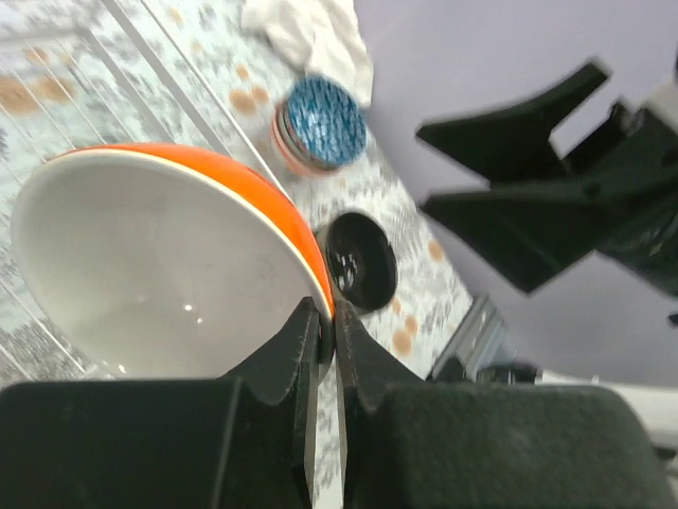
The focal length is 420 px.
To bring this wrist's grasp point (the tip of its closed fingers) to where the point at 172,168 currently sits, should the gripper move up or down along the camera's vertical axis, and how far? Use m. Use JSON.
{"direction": "up", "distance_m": 0.042}

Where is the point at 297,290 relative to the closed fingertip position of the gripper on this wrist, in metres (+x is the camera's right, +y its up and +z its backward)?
(-0.012, 0.005, -0.020)

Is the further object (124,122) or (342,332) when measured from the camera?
(124,122)

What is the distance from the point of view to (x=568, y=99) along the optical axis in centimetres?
26.5

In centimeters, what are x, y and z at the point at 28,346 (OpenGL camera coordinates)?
(-23.5, -6.8, -31.9)

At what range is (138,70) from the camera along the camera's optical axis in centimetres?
47.2

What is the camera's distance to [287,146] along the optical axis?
0.503 metres

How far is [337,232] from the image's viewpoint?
44.6 centimetres

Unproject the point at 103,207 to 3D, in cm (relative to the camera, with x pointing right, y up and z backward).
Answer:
(-8.1, 1.8, -14.7)

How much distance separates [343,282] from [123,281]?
327mm

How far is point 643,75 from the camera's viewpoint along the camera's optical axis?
0.543 meters

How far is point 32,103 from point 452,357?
633mm

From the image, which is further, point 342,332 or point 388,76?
point 388,76

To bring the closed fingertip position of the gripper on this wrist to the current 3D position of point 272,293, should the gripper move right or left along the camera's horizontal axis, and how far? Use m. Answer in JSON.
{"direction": "left", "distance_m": 0.024}

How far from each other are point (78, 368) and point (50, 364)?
0.021 m

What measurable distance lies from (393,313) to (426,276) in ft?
0.405

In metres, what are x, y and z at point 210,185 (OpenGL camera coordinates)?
(-0.032, 0.020, -0.111)

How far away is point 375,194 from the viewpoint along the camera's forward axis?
27.16 inches

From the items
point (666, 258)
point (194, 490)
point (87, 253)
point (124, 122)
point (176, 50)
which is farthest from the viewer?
point (176, 50)

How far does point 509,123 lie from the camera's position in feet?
0.912

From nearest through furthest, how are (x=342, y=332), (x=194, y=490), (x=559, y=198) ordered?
(x=194, y=490) → (x=342, y=332) → (x=559, y=198)

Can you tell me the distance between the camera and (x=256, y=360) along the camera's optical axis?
0.090 m

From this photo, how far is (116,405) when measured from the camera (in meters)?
0.033

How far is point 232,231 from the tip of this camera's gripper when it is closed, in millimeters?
57

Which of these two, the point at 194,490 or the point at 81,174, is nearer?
the point at 194,490

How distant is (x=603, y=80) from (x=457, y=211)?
13.8cm

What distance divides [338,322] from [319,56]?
2.015 ft
